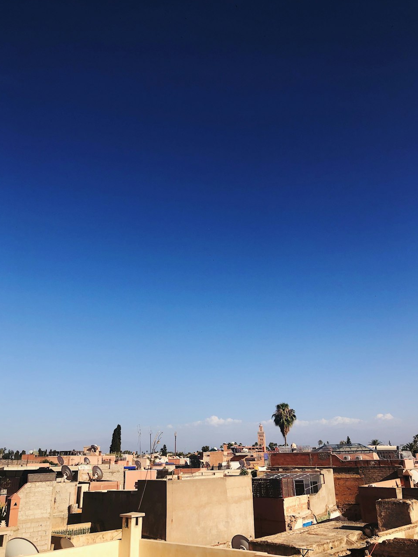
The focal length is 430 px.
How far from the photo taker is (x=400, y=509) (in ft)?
60.4

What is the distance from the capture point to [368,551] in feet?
43.6

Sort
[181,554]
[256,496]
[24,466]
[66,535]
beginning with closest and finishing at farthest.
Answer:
[181,554]
[66,535]
[256,496]
[24,466]

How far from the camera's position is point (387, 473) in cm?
3526

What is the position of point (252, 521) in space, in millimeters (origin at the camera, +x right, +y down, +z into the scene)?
(2605, 14704, 25661)

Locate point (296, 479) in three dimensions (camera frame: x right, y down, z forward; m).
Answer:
(6.48, 14.94, 31.44)

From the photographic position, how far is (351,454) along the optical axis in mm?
48437

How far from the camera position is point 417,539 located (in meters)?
12.4

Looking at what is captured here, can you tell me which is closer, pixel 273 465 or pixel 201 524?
pixel 201 524

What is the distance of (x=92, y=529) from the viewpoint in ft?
80.3

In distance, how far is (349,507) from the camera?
34020 millimetres

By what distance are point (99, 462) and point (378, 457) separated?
110 feet

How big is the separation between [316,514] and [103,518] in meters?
16.0

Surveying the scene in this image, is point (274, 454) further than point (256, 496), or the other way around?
point (274, 454)

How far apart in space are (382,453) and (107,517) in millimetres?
40168

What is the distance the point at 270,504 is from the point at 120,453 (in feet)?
169

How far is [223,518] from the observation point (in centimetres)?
2350

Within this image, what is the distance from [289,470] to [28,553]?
104 ft

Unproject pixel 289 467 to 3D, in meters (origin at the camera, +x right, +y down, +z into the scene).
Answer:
(8.18, 19.41, 43.38)

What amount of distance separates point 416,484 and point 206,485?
66.1ft

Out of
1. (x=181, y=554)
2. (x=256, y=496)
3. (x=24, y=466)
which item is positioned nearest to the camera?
(x=181, y=554)

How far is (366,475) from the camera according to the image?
36.3 m

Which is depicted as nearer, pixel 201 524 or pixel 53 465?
pixel 201 524
